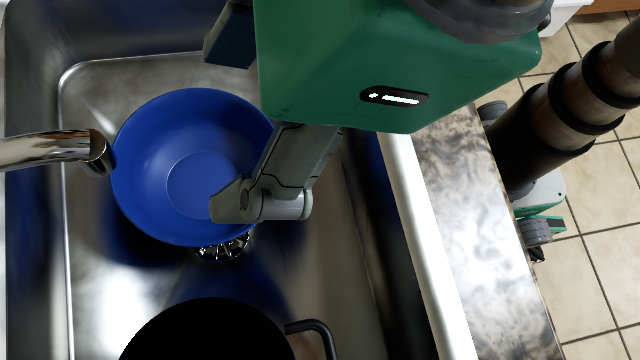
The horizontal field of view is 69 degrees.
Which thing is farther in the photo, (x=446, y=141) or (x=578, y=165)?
(x=578, y=165)

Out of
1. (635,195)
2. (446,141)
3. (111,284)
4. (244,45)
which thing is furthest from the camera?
(635,195)

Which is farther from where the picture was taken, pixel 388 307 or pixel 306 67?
pixel 388 307

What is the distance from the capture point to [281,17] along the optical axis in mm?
111

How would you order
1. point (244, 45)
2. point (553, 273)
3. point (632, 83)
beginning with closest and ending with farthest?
point (244, 45) → point (632, 83) → point (553, 273)

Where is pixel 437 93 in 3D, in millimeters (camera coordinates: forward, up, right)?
(115, 21, 29)

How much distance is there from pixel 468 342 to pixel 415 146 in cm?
20.8

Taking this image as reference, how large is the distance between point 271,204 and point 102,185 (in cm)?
51.3

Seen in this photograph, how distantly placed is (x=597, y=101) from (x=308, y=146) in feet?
2.559

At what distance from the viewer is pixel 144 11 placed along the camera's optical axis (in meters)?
0.593

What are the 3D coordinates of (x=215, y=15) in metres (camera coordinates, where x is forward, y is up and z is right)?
(0.629, 0.221, -0.140)

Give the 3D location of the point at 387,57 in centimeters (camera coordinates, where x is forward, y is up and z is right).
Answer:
(9.5, 2.5, 1.4)

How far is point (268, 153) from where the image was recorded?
153mm

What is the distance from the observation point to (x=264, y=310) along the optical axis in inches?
22.95

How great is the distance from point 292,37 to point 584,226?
5.651ft

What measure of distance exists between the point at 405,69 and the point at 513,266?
0.442 m

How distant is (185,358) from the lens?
1.790ft

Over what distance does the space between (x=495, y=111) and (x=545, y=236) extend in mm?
349

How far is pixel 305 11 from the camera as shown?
0.100 meters

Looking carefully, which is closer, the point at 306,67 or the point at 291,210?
the point at 306,67

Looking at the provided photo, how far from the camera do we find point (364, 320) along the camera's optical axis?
23.55 inches

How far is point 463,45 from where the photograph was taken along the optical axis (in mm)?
95

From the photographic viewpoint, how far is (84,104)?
63.8cm
